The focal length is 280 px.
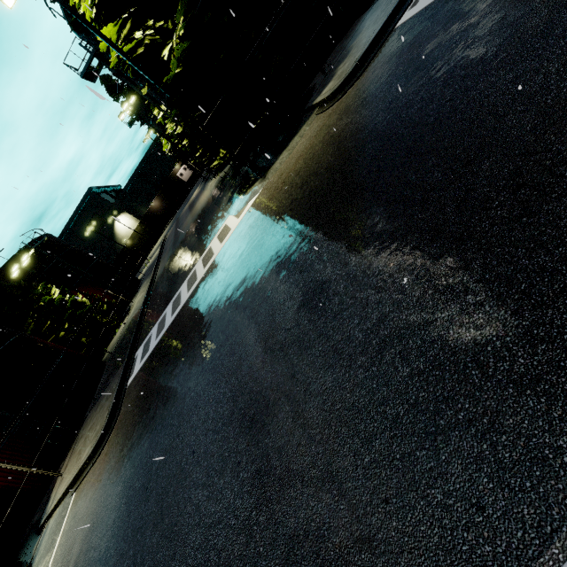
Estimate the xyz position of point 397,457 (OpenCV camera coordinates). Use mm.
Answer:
(1071, 1637, 2666)

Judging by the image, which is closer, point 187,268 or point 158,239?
point 187,268

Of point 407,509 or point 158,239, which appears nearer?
point 407,509

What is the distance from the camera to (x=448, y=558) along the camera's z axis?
2059 millimetres

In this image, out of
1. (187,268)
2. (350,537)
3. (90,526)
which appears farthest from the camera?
(187,268)

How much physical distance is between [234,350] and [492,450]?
16.7 ft

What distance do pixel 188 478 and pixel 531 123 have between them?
7509 millimetres

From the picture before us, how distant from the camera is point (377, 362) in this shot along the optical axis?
335 cm

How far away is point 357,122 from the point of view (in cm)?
763

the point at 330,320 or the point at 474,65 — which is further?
the point at 474,65

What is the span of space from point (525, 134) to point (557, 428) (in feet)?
10.7

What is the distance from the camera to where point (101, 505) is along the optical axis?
26.5 ft

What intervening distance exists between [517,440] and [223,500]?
3.96 m

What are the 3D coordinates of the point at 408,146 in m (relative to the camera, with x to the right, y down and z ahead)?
(2.27, -2.48, 5.14)

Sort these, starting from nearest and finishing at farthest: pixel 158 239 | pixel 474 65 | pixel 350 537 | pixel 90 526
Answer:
pixel 350 537 → pixel 474 65 → pixel 90 526 → pixel 158 239

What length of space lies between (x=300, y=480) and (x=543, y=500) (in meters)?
2.31

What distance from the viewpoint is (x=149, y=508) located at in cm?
583

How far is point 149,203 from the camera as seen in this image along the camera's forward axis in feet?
203

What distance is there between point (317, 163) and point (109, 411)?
42.4 ft

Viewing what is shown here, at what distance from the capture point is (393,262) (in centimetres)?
397

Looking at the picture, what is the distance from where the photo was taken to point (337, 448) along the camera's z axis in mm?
3191

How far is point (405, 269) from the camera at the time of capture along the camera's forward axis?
12.3 ft

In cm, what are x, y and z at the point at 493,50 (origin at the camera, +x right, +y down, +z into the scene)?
(343, -379, 462)
